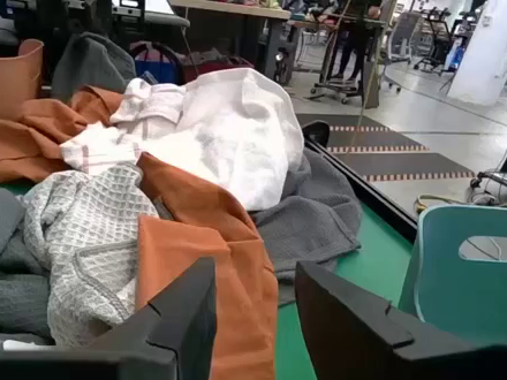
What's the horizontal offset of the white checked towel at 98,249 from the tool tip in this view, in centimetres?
Left 10.0cm.

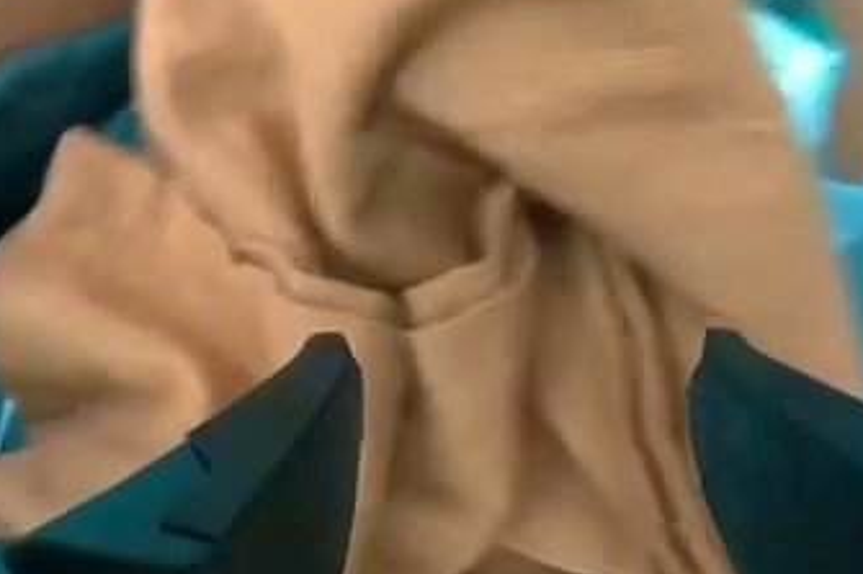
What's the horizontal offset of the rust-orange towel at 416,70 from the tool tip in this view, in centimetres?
Left 1.5cm.

